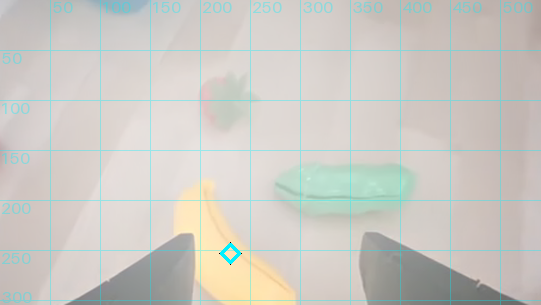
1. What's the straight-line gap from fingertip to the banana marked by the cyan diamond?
Something like 4 inches.
